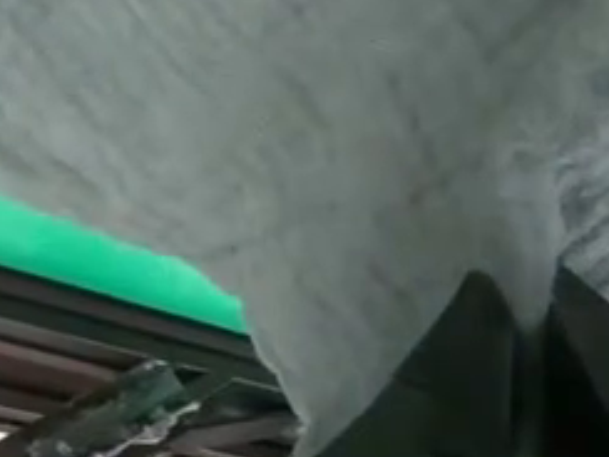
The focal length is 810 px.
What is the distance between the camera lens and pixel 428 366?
76 millimetres

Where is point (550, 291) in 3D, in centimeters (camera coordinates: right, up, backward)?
(2.9, -0.8, -9.3)

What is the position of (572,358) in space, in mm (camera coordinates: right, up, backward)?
(26, -13, -77)

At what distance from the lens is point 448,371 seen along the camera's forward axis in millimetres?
74

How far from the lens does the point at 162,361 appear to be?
0.939 ft

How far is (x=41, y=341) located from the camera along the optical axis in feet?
0.907

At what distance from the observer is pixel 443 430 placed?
0.211ft

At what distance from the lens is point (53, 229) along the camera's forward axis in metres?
0.252

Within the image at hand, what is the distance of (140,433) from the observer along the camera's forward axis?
0.297 m

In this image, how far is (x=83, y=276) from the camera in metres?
0.269

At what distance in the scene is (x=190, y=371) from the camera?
0.952 ft
